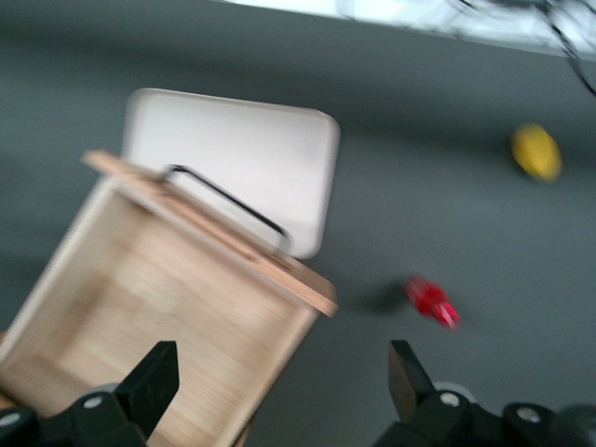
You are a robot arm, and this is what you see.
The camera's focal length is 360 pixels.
**Quick one: depth of the drawer at (168, 297)?
[A] 17 inches [B] 8 inches**
[A] 17 inches

**Tell me the distance between the camera and the surface at (120, 122).
[A] 26 inches [B] 37 inches**
[A] 26 inches

**Tell me the distance between the surface at (431, 149) and the drawer at (168, 297).
[A] 20 inches [B] 13 inches**
[A] 20 inches

